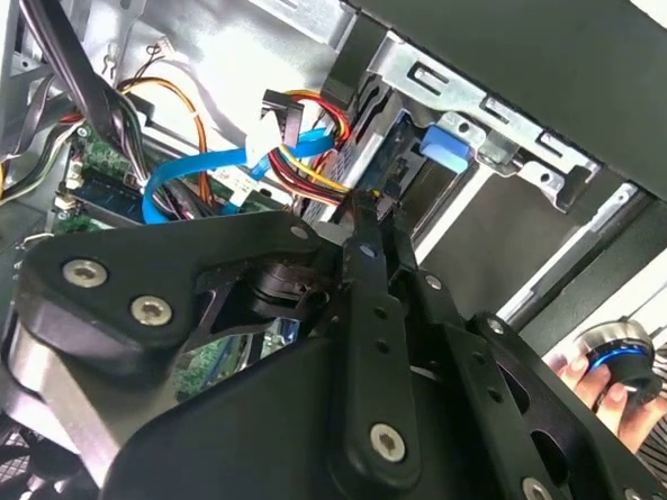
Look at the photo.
Query: Does the point at (650, 88) or the point at (503, 272) sit farther from the camera?
Result: the point at (503, 272)
Query: Point to the round blue-ringed button.
Result: (615, 358)
